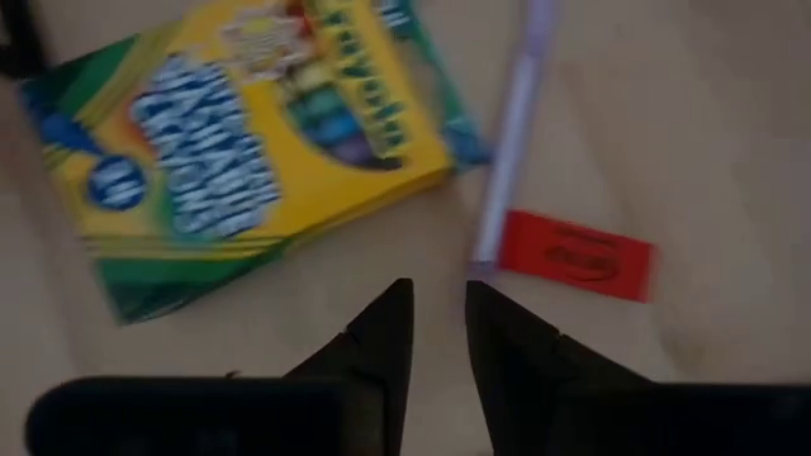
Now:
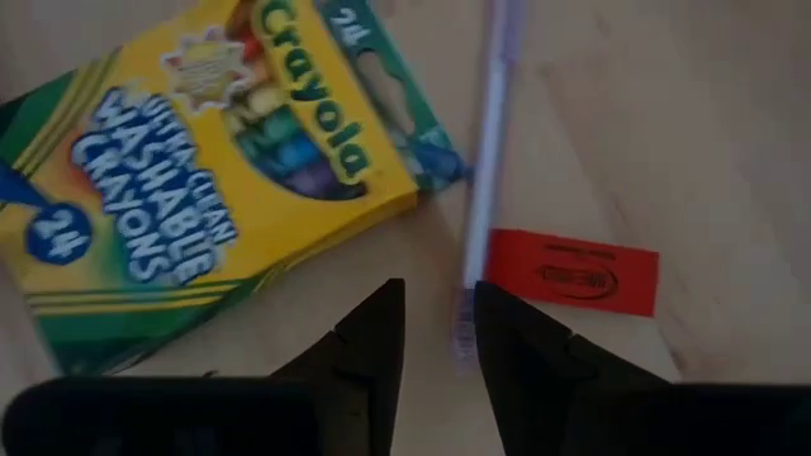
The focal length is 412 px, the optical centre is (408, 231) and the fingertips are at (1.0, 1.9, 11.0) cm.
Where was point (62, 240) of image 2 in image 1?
[118, 189]
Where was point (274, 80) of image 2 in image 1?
[321, 58]
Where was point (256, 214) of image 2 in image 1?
[299, 178]
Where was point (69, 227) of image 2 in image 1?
[124, 178]
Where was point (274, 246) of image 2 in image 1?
[313, 208]
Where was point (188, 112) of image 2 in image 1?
[241, 80]
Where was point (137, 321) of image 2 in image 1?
[183, 268]
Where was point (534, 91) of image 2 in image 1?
[556, 88]
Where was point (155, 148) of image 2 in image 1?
[208, 111]
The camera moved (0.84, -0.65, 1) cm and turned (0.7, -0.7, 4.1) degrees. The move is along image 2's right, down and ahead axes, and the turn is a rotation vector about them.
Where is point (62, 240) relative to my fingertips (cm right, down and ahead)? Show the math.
Same point in image 1: (118, 189)
Lens distortion: small
Corrected for the turn = (118, 189) rotated by (-0.7, 0.7, -4.1) degrees = (124, 215)
Shift in x = 124 − 62 = 62 px
Pixels from centre = 124 − 408 = -284 px
Depth = (focal length × move right − pixels from centre × move ahead) ÷ shift = (412 × 0.84 − (-284) × 1) ÷ 62 = (346.08 − (-284)) ÷ 62 = 630.08 ÷ 62 = 10.2 cm
Right of the camera = (x − centre x) × depth ÷ focal length = (62 − 408) × 10.2 ÷ 412 = -8.6 cm
Down from the camera = (y − centre y) × depth ÷ focal length = (240 − 231) × 10.2 ÷ 412 = 0.2 cm
From the fingertips = (right, down, depth) − fingertips = (-8.6, 0.2, 10.2) − (1.0, 1.9, 11.0) = (-9.6, -1.7, -0.8) cm
Would the fingertips close on that exact spot? no
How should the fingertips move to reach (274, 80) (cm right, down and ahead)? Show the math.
Same point in image 1: (321, 58)
Lens distortion: small
Corrected for the turn = (321, 58) rotated by (-0.7, 0.7, -4.1) degrees = (315, 71)
Shift in x = 315 − 274 = 41 px
Pixels from centre = 315 − 408 = -93 px
Depth = (focal length × move right − pixels from centre × move ahead) ÷ shift = (412 × 0.84 − (-93) × 1) ÷ 41 = (346.08 − (-93)) ÷ 41 = 439.08 ÷ 41 = 10.7 cm
Right of the camera = (x − centre x) × depth ÷ focal length = (274 − 408) × 10.7 ÷ 412 = -3.5 cm
Down from the camera = (y − centre y) × depth ÷ focal length = (80 − 231) × 10.7 ÷ 412 = -3.9 cm
From the fingertips = (right, down, depth) − fingertips = (-3.5, -3.9, 10.7) − (1.0, 1.9, 11.0) = (-4.5, -5.8, -0.3) cm
Would the fingertips close on that exact spot? no
